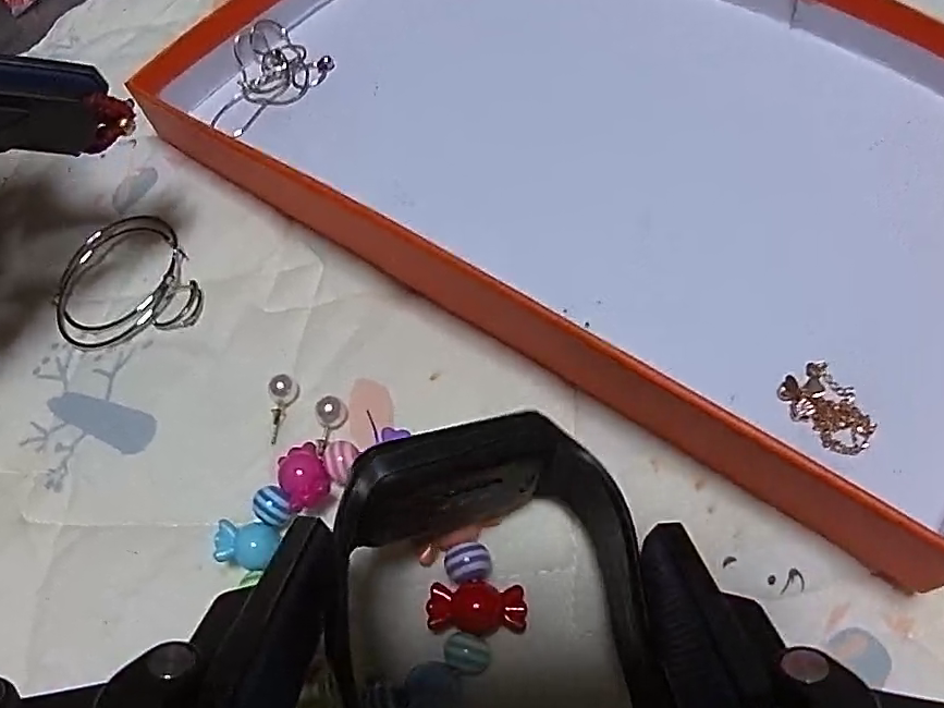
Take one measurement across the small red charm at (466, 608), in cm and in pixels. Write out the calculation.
Real size ≈ 2.1 cm
Endpoints: (426, 608), (526, 608)
Size in pixels = 526 − 426 = 100 px
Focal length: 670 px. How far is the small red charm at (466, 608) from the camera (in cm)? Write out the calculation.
Depth = focal length × real size ÷ size in pixels = 670 × 2.1 ÷ 100 = 14.1 cm
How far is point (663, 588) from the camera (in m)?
0.096
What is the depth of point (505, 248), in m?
0.183
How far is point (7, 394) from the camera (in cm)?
17.8
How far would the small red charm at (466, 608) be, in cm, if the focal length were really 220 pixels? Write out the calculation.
Depth = focal length × real size ÷ size in pixels = 220 × 2.1 ÷ 100 = 4.6 cm
